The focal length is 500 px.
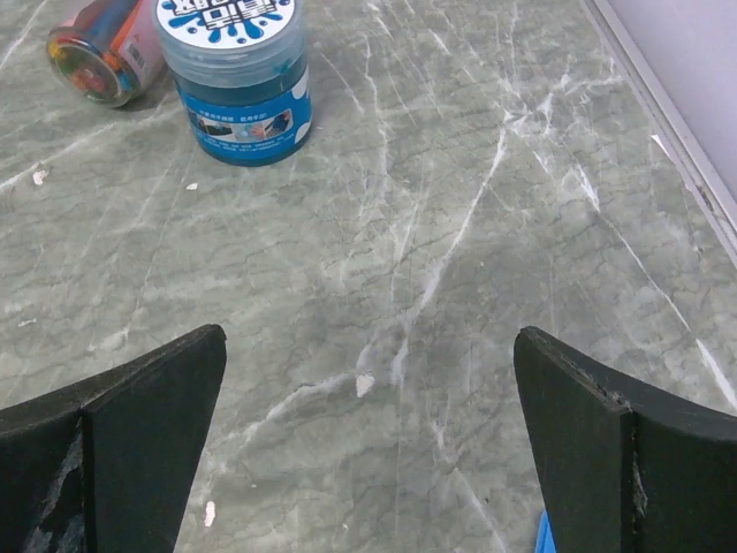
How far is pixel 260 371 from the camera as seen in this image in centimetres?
21.2

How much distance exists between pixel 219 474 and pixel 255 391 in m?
0.034

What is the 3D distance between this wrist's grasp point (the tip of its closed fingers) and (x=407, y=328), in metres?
0.076

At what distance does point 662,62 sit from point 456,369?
28.8cm

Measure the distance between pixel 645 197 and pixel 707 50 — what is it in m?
0.130

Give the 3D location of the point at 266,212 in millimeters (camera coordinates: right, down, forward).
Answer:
(-50, -32, 251)

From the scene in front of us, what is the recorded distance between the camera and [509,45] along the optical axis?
1.049 ft

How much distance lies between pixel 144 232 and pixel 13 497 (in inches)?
7.58

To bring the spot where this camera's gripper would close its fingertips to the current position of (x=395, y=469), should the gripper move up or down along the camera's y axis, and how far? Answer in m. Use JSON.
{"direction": "down", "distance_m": 0.057}

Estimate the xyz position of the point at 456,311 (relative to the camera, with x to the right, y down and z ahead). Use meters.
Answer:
(0.041, 0.016, 0.228)

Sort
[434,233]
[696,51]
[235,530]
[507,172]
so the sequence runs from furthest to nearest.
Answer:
[696,51] → [507,172] → [434,233] → [235,530]

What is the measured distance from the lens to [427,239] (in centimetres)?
24.6

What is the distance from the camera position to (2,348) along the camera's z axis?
8.44 inches

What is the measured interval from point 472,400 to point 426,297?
0.051 metres

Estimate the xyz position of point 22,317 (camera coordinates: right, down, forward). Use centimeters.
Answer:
(-15.0, 1.8, 22.1)

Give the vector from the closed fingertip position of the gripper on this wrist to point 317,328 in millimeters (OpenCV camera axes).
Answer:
(-23, 5, 73)

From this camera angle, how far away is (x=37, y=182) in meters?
0.255

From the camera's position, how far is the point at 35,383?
0.208 meters

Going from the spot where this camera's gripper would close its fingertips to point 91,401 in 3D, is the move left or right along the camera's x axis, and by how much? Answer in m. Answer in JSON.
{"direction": "left", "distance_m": 0.050}

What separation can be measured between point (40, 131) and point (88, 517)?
25.6 cm

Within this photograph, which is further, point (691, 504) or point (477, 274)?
point (477, 274)

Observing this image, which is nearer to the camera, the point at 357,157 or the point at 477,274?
the point at 477,274

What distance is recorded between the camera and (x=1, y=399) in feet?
0.670

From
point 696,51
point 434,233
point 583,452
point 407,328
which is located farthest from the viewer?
point 696,51

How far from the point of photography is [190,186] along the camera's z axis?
0.844 ft

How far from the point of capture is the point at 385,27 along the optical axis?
323 mm
